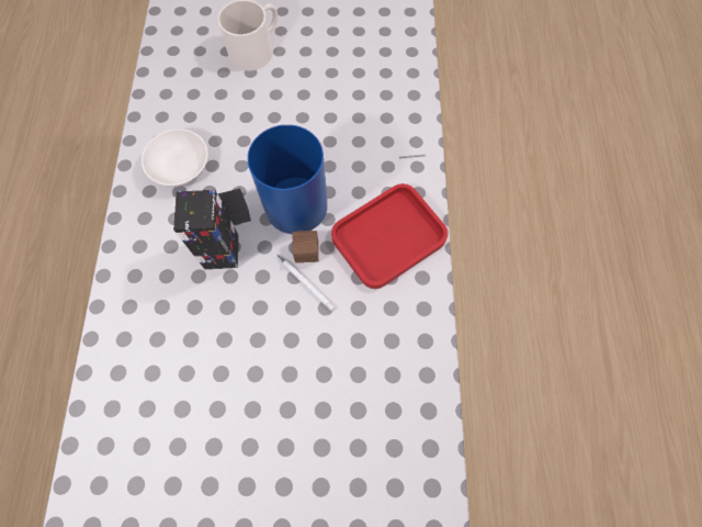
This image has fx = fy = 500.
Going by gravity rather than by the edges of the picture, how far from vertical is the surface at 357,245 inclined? roughly 90 deg
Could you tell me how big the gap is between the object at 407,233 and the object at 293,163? roughly 3 centimeters
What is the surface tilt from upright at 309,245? roughly 90 deg
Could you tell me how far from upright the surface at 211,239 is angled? roughly 0 deg
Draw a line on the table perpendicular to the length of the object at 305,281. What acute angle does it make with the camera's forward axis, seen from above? roughly 45 deg
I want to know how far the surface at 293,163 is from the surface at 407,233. roughly 23 centimeters
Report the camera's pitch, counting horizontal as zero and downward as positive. roughly 69 deg
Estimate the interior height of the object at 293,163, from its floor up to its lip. roughly 15 centimeters
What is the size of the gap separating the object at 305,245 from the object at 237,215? roughly 9 centimeters
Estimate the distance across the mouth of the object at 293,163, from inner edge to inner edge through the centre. roughly 11 centimeters
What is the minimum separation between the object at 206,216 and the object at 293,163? roughly 6 centimeters
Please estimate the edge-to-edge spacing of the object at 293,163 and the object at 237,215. roughly 3 centimeters
